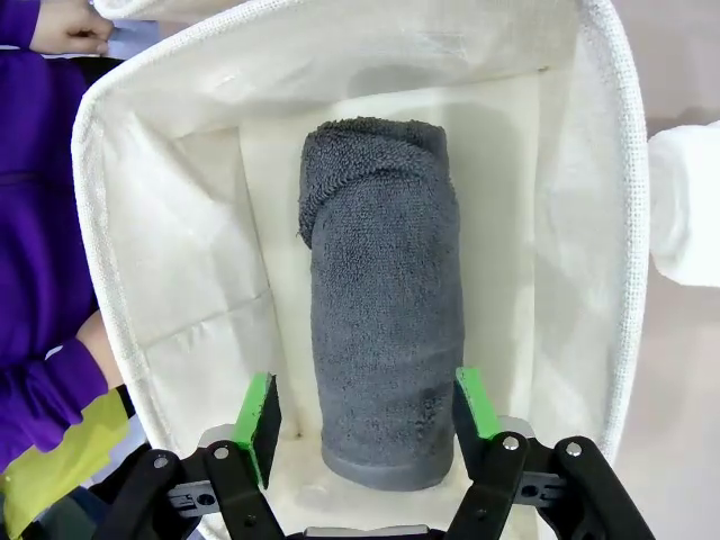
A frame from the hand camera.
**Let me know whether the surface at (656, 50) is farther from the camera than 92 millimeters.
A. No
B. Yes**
B

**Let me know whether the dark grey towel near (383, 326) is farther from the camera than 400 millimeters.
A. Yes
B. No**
B

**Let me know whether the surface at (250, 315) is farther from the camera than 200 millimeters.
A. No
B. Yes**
B

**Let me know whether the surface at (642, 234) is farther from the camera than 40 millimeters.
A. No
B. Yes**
B

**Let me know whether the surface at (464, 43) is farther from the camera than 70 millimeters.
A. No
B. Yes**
B

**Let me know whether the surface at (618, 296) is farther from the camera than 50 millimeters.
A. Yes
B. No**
A

